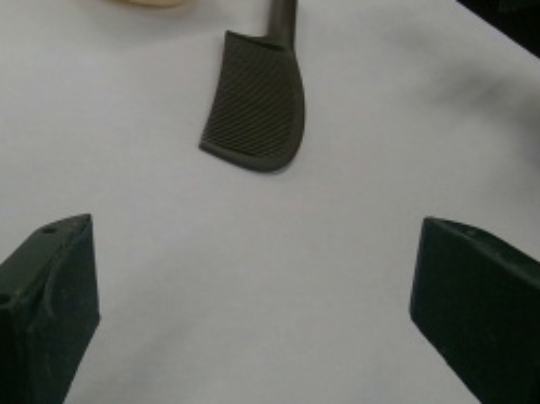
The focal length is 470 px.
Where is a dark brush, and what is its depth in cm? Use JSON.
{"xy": [255, 109], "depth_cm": 25.1}
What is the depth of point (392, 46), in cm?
37.7
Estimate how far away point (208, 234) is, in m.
0.197
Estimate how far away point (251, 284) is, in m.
0.190
